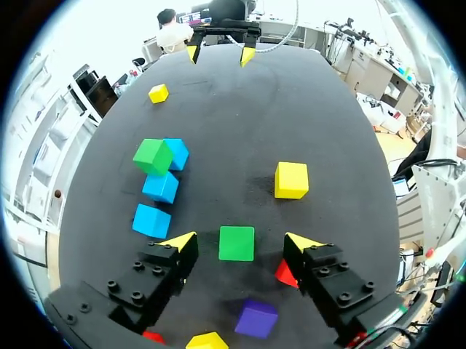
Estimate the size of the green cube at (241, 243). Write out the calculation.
Physical span ≈ 2.9 cm
Edges: (219, 243), (254, 244)
Span in pixels = √((254 - 219)² + (244 - 243)²) = 35 px
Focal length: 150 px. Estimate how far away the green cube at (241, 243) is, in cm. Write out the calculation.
Depth = focal length · physical span / span in pixels = 150 · 2.9 / 35 = 12.4 cm
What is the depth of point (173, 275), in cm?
6.5
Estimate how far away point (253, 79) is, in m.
0.28
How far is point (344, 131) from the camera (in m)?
0.21
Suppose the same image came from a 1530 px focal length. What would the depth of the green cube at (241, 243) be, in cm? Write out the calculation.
Depth = focal length · physical span / span in pixels = 1530 · 2.9 / 35 = 126.8 cm
